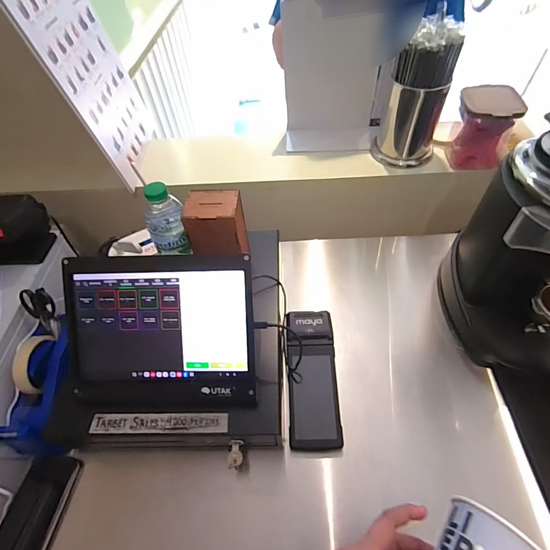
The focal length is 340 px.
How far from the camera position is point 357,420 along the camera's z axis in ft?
4.540

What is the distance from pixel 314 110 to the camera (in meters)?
0.902

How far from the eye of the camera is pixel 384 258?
1075 mm

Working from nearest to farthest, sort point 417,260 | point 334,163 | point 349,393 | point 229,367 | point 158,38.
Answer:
point 229,367
point 334,163
point 417,260
point 158,38
point 349,393

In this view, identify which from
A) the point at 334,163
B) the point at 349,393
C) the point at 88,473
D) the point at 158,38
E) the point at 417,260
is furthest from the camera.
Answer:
the point at 349,393

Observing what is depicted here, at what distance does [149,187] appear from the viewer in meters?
0.474

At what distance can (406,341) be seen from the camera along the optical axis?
112.5cm

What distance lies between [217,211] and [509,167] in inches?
17.15

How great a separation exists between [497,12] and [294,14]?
1.598m

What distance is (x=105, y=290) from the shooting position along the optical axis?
0.473m

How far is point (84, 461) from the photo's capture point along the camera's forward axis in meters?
0.555

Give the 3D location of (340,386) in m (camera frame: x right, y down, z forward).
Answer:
(0.266, 0.451, 1.428)

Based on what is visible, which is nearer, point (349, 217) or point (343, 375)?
point (349, 217)

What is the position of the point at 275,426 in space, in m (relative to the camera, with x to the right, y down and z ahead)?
(0.000, 0.206, 0.483)

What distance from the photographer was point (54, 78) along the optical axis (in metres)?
0.577

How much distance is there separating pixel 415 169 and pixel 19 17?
0.787 meters

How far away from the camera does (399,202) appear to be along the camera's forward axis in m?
0.836

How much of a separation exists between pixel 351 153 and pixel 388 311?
693 millimetres

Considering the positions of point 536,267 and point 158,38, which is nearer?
point 536,267

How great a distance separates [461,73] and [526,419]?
1.787 m

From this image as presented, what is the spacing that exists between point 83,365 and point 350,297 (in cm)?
112.8

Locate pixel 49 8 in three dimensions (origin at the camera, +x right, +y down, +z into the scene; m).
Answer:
(-0.412, -0.487, 0.604)

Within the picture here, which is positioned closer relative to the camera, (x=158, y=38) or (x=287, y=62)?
(x=287, y=62)
